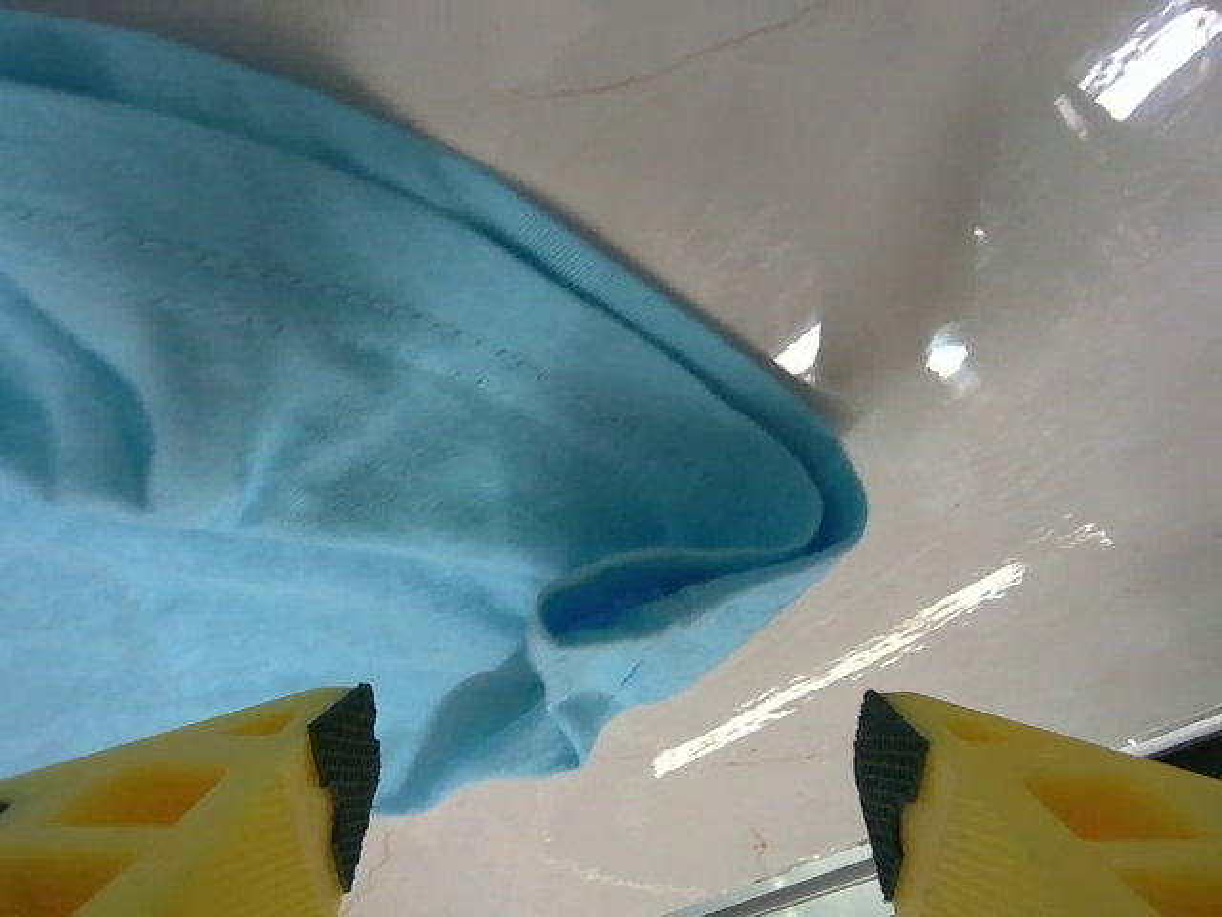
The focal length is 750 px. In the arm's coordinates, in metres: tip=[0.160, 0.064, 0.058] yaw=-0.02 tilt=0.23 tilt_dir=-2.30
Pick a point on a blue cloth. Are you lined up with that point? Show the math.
Blue cloth: pixel (726, 514)
Spot straight below the gripper: (650, 543)
Gap right in the picture ~ 0.012 m
Gap up in the picture ~ 0.001 m
Picture right, in the arm's axes = (cos(yaw), sin(yaw)) = (cos(-0.02), sin(-0.02)) = (1.000, -0.020)
Picture up, in the arm's axes = (-sin(yaw), cos(yaw)) = (0.020, 1.000)
Move = gap right * picture right + gap up * picture up = 0.012 * (1.000, -0.020) + 0.001 * (0.020, 1.000) = (0.012, 0.001) m
Goal = tip + move = (0.160, 0.064) + (0.012, 0.001) = (0.172, 0.065) m
Distance to move = sqrt(0.012**2 + 0.001**2) = 0.012 m
Lined up (within 0.02 m)? 0.012 < 0.02, so yes
